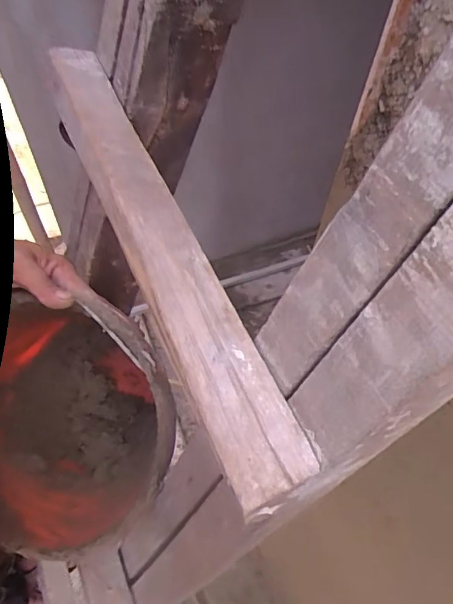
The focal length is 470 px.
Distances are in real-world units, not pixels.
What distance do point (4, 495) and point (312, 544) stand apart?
1.911 m

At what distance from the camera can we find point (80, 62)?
39.7 cm

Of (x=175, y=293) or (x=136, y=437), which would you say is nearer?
(x=175, y=293)

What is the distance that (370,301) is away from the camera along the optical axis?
197mm

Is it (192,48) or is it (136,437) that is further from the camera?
(136,437)

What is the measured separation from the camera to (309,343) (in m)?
0.232

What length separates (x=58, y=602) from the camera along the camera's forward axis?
0.788m

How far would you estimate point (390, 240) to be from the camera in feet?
0.608

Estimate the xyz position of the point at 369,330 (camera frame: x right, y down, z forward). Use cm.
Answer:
(6.0, 1.2, 19.9)

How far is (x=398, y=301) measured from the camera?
0.185 m

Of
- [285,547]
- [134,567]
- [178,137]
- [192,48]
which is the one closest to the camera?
[192,48]

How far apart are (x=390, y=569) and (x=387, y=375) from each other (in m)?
2.096

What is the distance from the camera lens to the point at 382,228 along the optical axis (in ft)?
0.617

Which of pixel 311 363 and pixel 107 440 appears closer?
pixel 311 363

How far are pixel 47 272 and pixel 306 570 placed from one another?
2.033 metres

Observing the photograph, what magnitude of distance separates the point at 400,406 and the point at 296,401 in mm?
63

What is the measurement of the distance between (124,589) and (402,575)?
1.764 meters

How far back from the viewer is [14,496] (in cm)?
48.8

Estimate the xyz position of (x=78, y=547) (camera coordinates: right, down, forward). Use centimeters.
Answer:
(-13.7, 22.8, 44.0)

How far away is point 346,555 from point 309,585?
0.196m

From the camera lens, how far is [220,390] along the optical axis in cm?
25.2

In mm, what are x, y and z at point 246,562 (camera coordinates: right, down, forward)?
(87, 1149, 2091)

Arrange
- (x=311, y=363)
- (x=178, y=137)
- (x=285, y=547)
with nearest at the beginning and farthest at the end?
(x=311, y=363), (x=178, y=137), (x=285, y=547)
